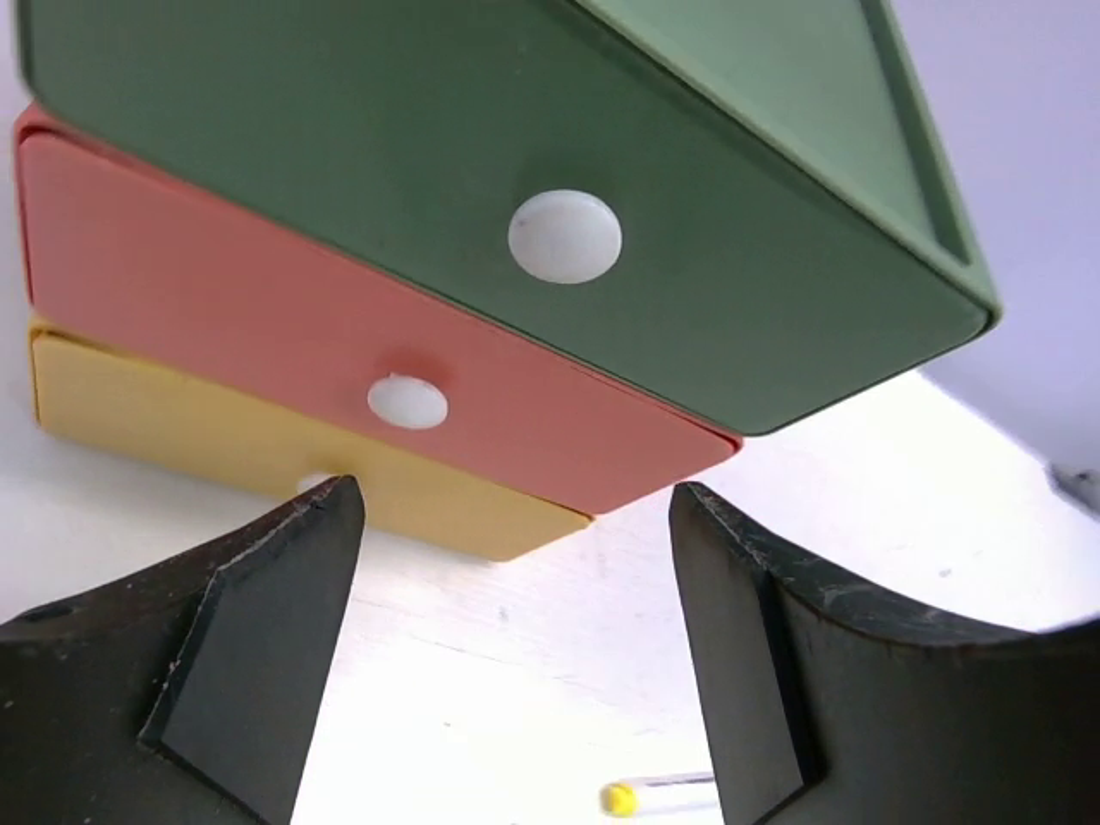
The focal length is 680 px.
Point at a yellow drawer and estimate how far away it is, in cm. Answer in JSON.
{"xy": [112, 403], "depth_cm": 20.3}
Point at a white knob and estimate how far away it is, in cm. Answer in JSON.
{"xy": [562, 232], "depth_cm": 12.3}
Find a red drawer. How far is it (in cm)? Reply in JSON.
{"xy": [146, 265], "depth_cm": 15.0}
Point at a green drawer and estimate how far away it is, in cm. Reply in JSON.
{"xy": [800, 262], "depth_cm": 13.3}
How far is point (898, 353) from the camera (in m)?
0.15
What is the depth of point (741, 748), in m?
0.10
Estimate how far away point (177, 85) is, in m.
0.11
